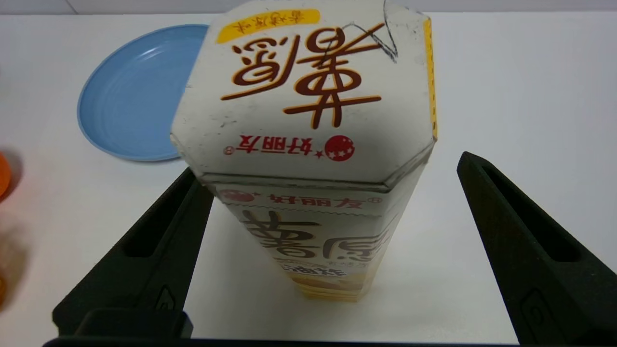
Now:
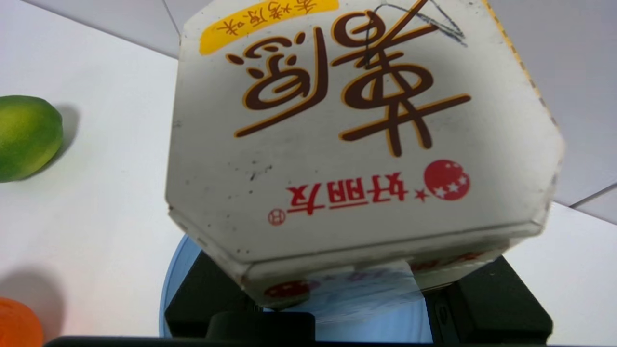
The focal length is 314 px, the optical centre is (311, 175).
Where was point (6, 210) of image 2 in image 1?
out of view
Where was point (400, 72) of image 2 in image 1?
moved
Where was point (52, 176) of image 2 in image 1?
out of view
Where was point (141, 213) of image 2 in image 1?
[63, 101]
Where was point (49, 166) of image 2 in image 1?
out of view
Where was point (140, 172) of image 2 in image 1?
[55, 81]
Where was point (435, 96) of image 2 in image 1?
moved
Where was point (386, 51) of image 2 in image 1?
moved
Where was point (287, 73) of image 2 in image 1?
moved
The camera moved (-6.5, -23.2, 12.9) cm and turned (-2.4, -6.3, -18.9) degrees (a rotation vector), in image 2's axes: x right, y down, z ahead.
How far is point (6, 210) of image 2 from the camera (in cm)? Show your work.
Same point in image 1: out of view, so can't triangulate
Depth by eye ≈ 28.4 cm
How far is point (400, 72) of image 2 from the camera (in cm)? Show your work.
Same point in image 1: it moved, so can't triangulate
Depth by eye ≈ 5.9 cm
